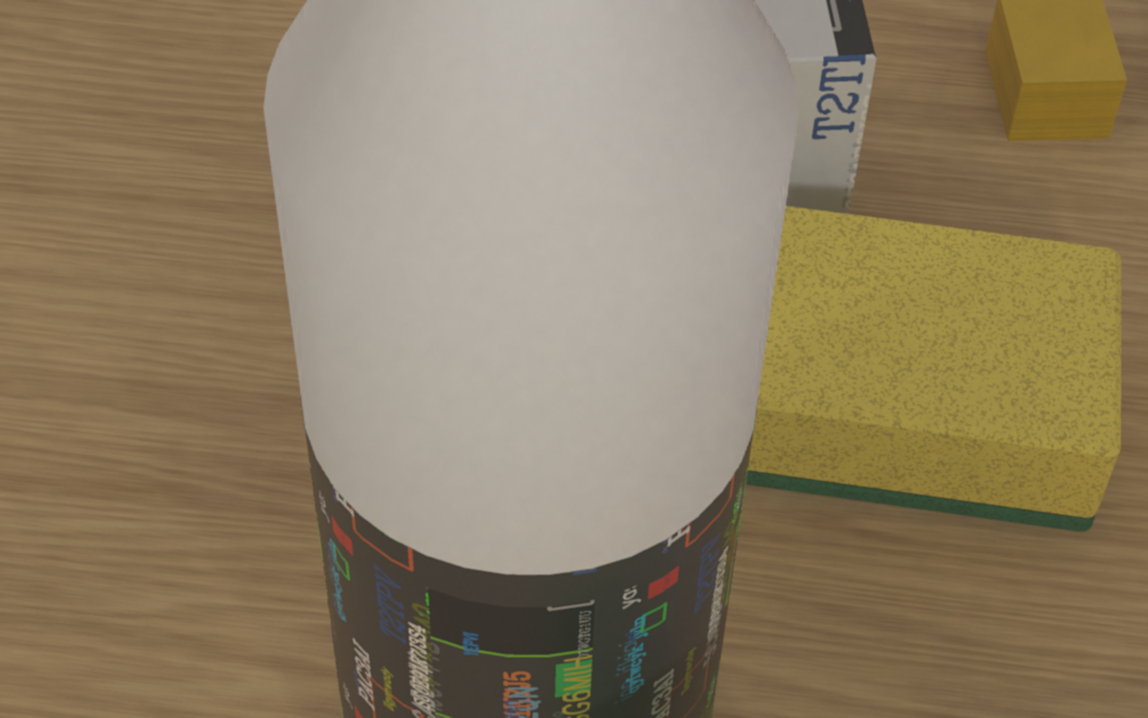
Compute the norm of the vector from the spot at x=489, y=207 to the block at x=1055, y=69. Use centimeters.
37.8 cm
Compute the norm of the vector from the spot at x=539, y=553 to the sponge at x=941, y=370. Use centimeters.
21.5 cm
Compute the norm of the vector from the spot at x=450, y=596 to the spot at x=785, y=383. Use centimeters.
18.8 cm
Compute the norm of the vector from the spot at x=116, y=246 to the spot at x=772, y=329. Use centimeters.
20.1 cm
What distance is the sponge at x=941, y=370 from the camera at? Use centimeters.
56.9 cm
